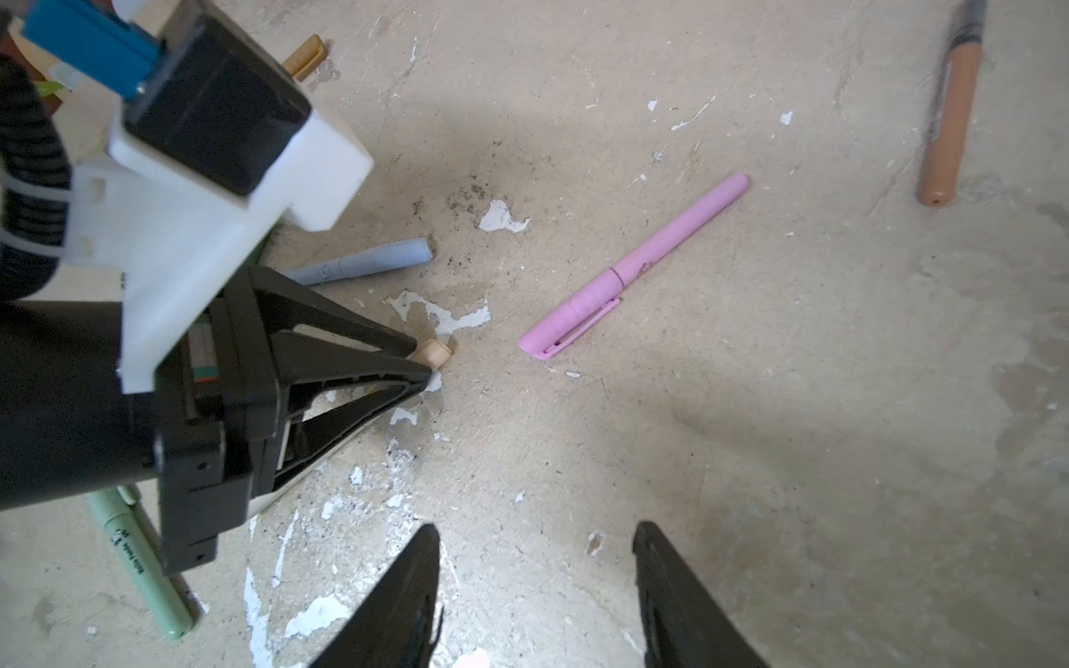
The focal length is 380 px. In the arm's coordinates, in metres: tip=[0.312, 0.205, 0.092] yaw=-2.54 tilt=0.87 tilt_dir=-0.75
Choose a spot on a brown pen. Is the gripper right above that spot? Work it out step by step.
Brown pen: pixel (963, 57)
Spot straight below the gripper: (574, 521)
Error right in the image ~ 0.197 m
Error up in the image ~ 0.191 m
Image right, in the arm's axes = (cos(yaw), sin(yaw)) = (cos(-2.54), sin(-2.54)) = (-0.824, -0.566)
Image up, in the arm's axes = (-sin(yaw), cos(yaw)) = (0.566, -0.824)
Move = error right * image right + error up * image up = 0.197 * (-0.824, -0.566) + 0.191 * (0.566, -0.824) = (-0.054, -0.269) m
New position = tip + move = (0.312, 0.205) + (-0.054, -0.269) = (0.258, -0.064) m
Length of the move = sqrt((-0.054)**2 + (-0.269)**2) = 0.274 m
Lined up (within 0.02 m)? 0.274 >= 0.02, so no
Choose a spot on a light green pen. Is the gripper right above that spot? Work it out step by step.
Light green pen: pixel (113, 516)
Spot straight below the gripper: (574, 521)
Error right in the image ~ -0.265 m
Error up in the image ~ 0.000 m
Image right, in the arm's axes = (cos(yaw), sin(yaw)) = (cos(-2.54), sin(-2.54)) = (-0.824, -0.566)
Image up, in the arm's axes = (-sin(yaw), cos(yaw)) = (0.566, -0.824)
Move = error right * image right + error up * image up = -0.265 * (-0.824, -0.566) + 0.000 * (0.566, -0.824) = (0.218, 0.150) m
New position = tip + move = (0.312, 0.205) + (0.218, 0.150) = (0.530, 0.355) m
Length of the move = sqrt(0.218**2 + 0.150**2) = 0.265 m
Lined up (within 0.02 m)? 0.265 >= 0.02, so no
